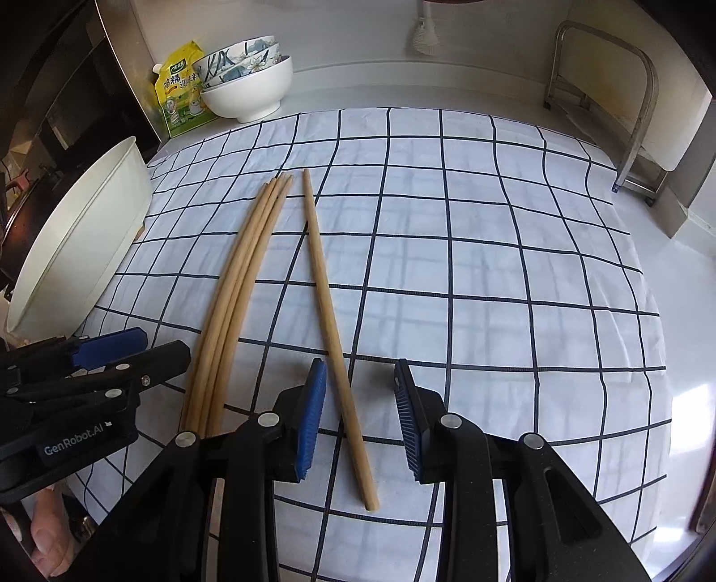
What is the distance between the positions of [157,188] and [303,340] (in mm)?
301

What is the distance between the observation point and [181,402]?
0.130 meters

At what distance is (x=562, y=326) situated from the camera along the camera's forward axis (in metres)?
0.123

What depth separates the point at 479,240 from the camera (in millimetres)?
156

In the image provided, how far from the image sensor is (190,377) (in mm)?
135

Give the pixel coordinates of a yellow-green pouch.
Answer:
(179,94)

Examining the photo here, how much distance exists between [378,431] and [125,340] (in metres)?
0.164

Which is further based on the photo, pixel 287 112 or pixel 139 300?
pixel 287 112

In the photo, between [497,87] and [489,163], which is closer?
[489,163]

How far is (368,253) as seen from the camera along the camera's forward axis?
0.529ft

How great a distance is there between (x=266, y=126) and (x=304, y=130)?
2.01 inches

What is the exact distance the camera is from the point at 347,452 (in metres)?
0.112

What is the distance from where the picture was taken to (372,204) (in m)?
0.181

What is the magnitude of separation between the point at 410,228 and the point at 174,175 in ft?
0.982

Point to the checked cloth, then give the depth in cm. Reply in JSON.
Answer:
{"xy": [492, 269], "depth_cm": 14.6}

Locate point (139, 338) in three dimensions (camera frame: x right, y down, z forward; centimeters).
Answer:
(-14.8, 2.2, 14.0)

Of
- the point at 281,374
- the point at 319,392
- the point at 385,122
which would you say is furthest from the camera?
the point at 385,122

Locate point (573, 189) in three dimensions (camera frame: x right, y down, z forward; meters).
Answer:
(0.188, -0.102, 0.171)

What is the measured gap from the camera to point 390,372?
0.420ft
